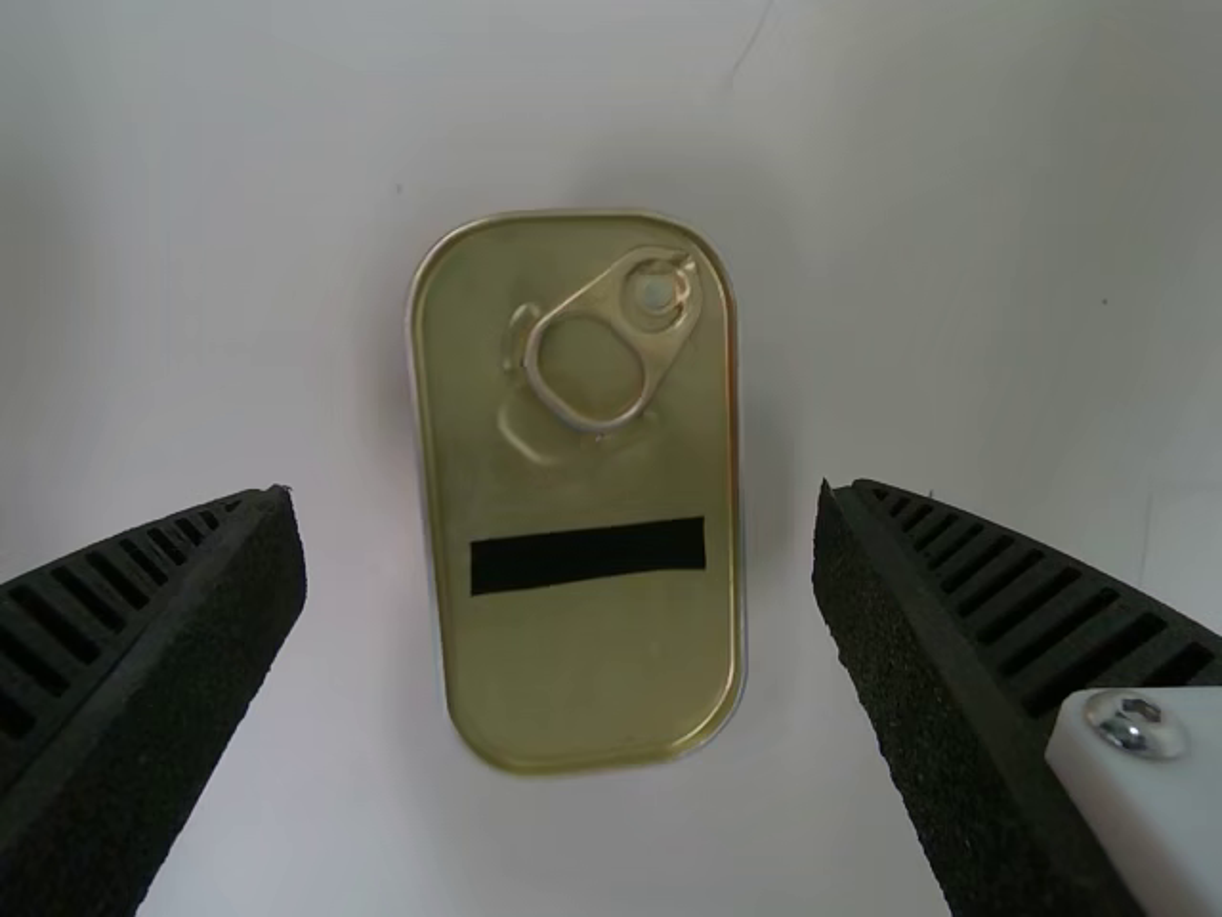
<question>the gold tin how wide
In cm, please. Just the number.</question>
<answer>5.5</answer>
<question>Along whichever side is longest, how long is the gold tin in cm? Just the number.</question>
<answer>9.9</answer>
